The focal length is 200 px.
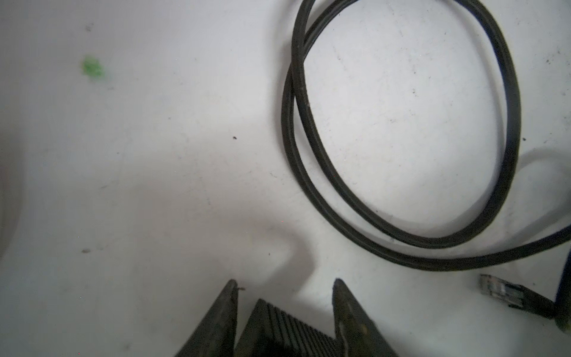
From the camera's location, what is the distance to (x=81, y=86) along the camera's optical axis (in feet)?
0.314

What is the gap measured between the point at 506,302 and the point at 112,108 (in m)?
0.251

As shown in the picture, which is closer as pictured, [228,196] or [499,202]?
[228,196]

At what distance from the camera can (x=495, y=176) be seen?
0.465ft

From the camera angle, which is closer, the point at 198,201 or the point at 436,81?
the point at 198,201

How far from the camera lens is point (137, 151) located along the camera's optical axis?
0.320ft

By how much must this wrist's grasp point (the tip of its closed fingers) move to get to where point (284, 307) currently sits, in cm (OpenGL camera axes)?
(0.1, -1.4, -1.0)

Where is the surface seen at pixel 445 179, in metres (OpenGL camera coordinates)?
(0.107, -0.003, -0.132)

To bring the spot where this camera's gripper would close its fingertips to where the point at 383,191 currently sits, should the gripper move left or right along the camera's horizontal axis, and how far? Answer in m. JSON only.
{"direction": "right", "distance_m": 0.062}

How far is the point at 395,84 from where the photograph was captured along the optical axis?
0.435ft

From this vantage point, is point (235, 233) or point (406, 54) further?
point (406, 54)

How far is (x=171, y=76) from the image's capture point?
0.343ft

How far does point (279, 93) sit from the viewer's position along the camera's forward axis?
0.377ft

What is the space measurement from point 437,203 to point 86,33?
0.707 feet

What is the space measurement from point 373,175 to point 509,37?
0.550ft

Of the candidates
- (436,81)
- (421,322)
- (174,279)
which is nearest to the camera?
(174,279)

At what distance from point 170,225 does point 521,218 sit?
0.230 meters

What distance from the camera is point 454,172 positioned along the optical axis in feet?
0.442

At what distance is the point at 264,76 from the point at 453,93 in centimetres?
13.4

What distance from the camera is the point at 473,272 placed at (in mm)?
130

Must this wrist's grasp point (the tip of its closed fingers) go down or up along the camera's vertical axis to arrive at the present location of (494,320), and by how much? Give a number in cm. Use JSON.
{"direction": "down", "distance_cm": 3.8}

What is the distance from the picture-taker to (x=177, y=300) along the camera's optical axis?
0.095m

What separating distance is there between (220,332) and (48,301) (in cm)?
8.0

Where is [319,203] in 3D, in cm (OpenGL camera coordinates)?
(1.9, -1.4, -10.8)

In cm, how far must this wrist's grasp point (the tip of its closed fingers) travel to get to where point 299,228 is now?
2.9

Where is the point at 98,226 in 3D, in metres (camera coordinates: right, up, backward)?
(-0.085, -0.022, -0.091)

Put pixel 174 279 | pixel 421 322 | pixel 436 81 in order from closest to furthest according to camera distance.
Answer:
pixel 174 279 → pixel 421 322 → pixel 436 81
